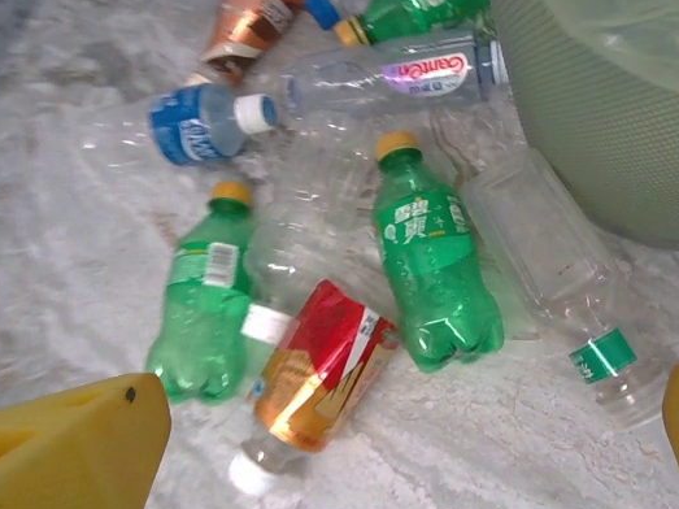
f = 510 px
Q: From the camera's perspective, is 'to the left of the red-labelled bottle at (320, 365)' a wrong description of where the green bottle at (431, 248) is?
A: yes
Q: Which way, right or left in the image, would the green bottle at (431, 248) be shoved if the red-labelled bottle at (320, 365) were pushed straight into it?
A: right
